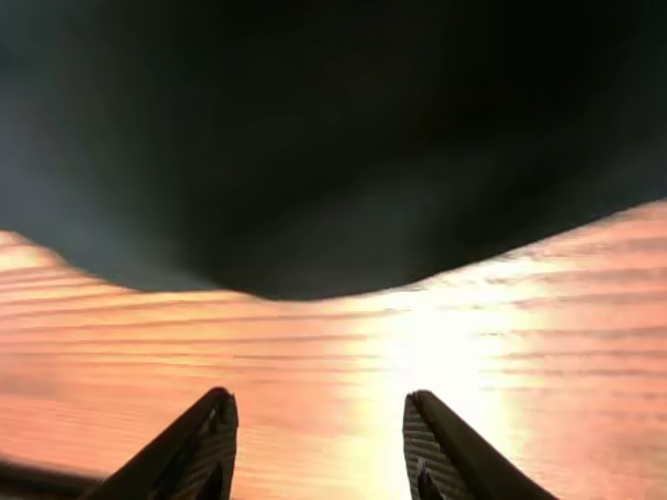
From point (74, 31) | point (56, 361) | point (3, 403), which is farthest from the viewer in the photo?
point (3, 403)

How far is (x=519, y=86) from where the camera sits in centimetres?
9.5

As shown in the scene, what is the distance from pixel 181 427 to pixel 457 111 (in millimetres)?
84

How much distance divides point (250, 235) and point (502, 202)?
0.070 m

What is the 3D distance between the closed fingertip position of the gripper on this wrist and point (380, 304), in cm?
5.1

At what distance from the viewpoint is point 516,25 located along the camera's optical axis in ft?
0.289

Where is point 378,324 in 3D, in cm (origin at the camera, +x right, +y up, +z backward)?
(1.4, -2.4, -14.4)

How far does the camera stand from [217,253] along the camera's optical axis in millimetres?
140

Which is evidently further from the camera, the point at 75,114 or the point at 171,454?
the point at 75,114

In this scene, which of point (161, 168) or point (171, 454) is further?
point (161, 168)

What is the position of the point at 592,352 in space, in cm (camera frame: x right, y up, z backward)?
(7.5, -3.0, -13.3)

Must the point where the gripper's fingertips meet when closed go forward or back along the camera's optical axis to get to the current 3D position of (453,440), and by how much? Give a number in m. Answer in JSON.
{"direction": "back", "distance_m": 0.026}

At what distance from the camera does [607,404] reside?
14.4 centimetres

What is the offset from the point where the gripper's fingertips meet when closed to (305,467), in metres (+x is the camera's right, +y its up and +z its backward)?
(-0.010, -0.067, -0.116)

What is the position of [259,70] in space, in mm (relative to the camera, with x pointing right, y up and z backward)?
(-17, 42, -103)

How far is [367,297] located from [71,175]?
97 mm

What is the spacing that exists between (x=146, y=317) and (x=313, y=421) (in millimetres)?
79

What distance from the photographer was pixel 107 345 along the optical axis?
0.603ft

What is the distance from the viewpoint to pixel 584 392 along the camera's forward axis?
14.3 centimetres

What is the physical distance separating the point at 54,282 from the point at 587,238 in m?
0.176

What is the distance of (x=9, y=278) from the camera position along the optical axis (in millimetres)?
171

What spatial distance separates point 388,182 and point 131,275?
0.097 m

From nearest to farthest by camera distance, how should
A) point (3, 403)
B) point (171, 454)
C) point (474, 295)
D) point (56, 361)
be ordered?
point (171, 454) → point (474, 295) → point (56, 361) → point (3, 403)

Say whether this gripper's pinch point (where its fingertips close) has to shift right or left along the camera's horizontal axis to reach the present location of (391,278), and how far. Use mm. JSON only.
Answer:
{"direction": "right", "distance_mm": 20}

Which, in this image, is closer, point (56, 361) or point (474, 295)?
point (474, 295)

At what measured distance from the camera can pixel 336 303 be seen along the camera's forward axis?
0.468 feet

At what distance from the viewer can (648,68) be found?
0.088 meters
